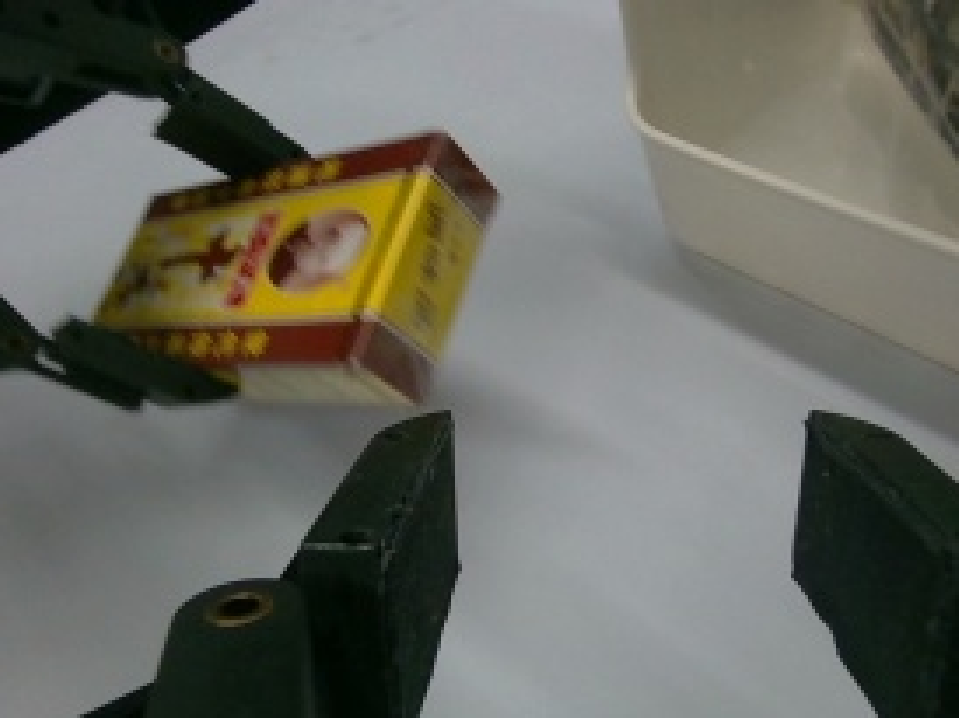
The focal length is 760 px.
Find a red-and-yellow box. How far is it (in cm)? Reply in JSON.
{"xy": [292, 281], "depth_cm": 17.3}
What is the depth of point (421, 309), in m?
0.16
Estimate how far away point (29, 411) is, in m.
0.28
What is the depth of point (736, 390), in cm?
21.5
